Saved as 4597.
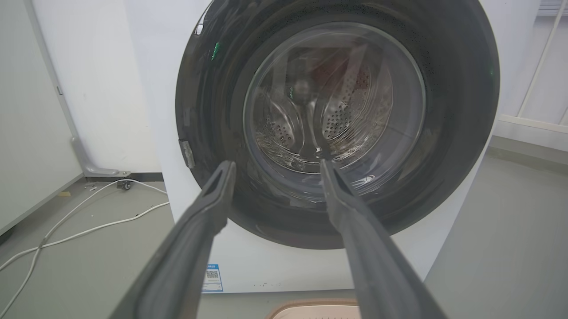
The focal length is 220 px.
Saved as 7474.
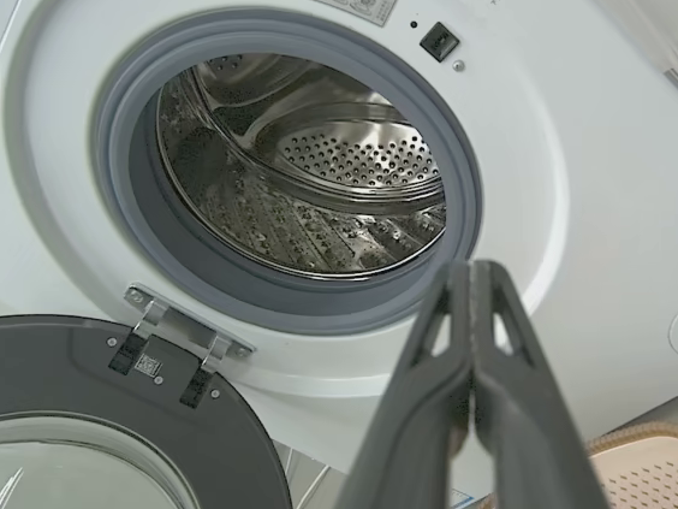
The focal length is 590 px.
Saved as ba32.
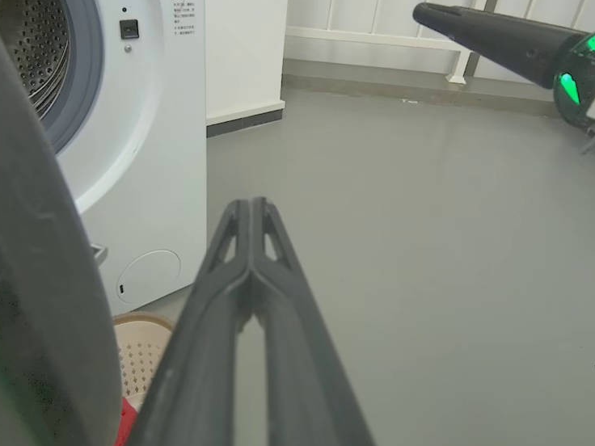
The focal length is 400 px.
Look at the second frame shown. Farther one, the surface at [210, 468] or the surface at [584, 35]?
the surface at [210, 468]

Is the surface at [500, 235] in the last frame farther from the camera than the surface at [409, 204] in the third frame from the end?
yes

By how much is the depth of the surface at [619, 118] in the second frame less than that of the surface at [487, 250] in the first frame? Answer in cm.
29.2 cm

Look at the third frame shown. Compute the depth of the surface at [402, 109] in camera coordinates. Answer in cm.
approx. 171.2 cm

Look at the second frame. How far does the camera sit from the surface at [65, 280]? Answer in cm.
approx. 64.7 cm

